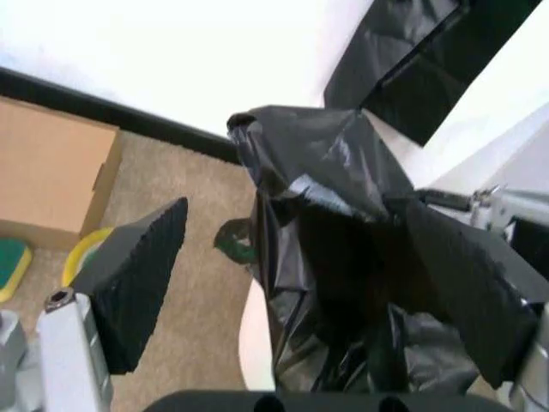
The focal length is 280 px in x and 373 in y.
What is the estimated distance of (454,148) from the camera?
0.64 m

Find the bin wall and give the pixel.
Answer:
(253, 340)

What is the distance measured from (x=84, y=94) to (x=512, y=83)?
2.866ft

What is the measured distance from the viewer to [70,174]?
0.48 m

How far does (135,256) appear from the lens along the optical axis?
0.273ft

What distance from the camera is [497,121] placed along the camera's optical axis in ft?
1.94

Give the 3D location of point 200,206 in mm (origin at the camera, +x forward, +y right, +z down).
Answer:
(598, -159, -5)

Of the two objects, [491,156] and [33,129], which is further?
[491,156]

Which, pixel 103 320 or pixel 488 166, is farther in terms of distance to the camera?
pixel 488 166

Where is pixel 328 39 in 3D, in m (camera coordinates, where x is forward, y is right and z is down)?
(0.501, 0.099, -0.232)

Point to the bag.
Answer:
(334,248)

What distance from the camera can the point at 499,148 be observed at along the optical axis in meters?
0.63

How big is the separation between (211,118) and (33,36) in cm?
34.0

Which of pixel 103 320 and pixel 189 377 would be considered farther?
pixel 189 377

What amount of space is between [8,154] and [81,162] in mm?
106

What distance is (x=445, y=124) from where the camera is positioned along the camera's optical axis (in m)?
0.60

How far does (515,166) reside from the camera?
0.65 m

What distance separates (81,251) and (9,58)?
0.36 metres

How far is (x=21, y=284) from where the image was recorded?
1.412 ft
